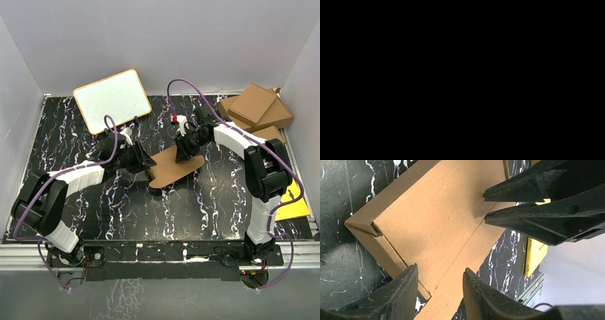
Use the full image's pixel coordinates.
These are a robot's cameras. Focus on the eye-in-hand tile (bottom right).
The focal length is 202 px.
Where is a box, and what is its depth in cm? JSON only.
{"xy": [435, 213], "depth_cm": 16.6}
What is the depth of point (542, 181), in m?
0.187
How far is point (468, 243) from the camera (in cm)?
21.0
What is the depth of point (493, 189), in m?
0.208
